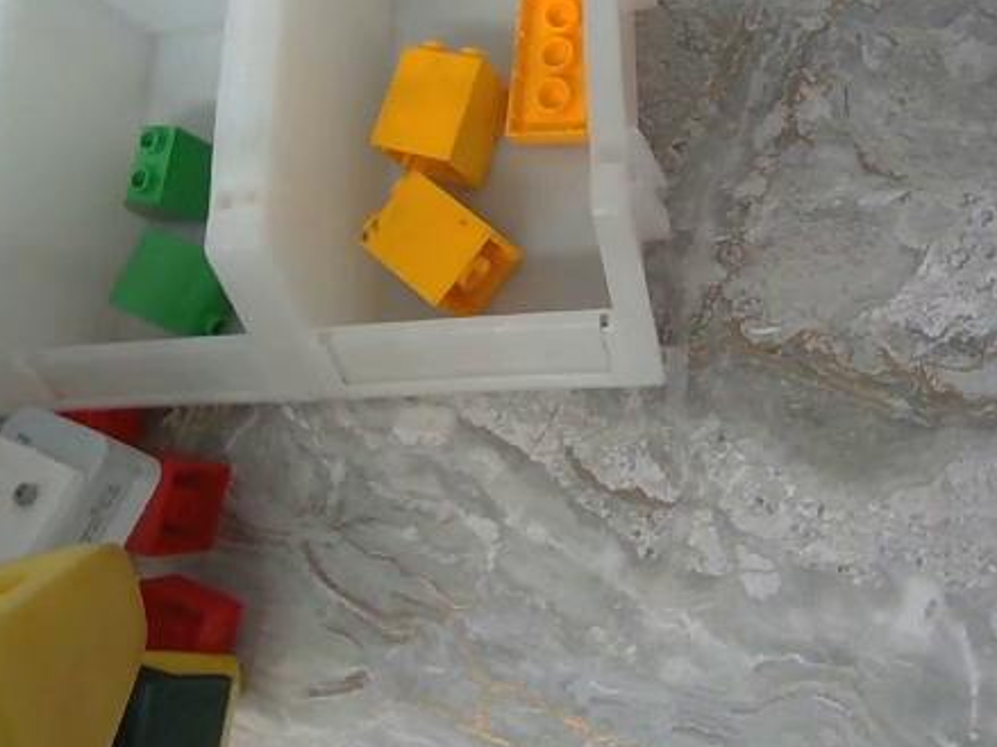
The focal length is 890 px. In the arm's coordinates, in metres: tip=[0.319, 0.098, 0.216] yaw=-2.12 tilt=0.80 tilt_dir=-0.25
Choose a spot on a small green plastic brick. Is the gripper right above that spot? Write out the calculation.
Small green plastic brick: pixel (171, 289)
Spot straight below the gripper: (762, 548)
Offset right in the picture ≈ -0.206 m
Offset up in the picture ≈ 0.095 m
Picture right, in the arm's axes = (cos(yaw), sin(yaw)) = (cos(-2.12), sin(-2.12)) = (-0.522, -0.853)
Picture up, in the arm's axes = (-sin(yaw), cos(yaw)) = (0.853, -0.522)
Move = offset right * picture right + offset up * picture up = -0.206 * (-0.522, -0.853) + 0.095 * (0.853, -0.522) = (0.189, 0.126) m
Target = tip + move = (0.319, 0.098) + (0.189, 0.126) = (0.508, 0.224) m
Length of the move = sqrt(0.189^2 + 0.126^2) = 0.227 m
Lined up (within 0.02 m)? 0.227 >= 0.02, so no
